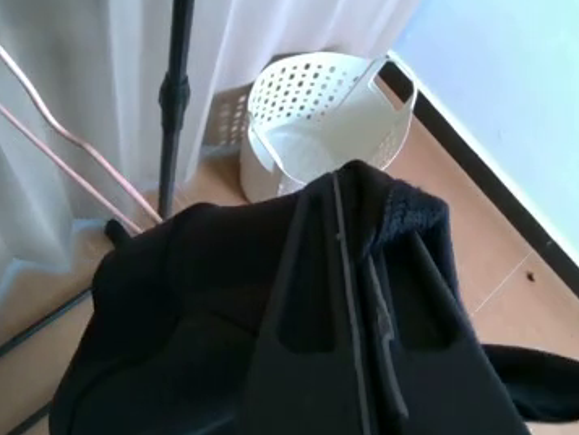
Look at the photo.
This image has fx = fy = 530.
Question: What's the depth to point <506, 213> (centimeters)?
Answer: The range from the camera to point <506, 213> is 171cm.

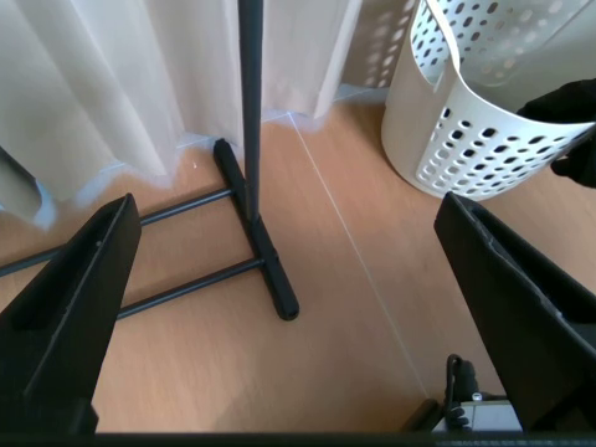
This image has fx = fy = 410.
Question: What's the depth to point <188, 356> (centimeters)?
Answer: The range from the camera to point <188, 356> is 74cm.

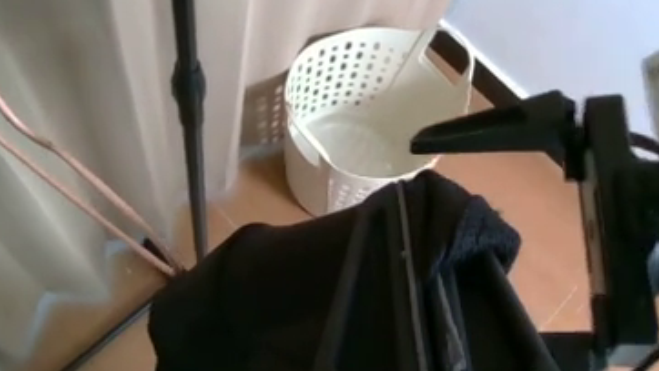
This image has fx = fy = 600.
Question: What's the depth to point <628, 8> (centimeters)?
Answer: The range from the camera to point <628, 8> is 132cm.

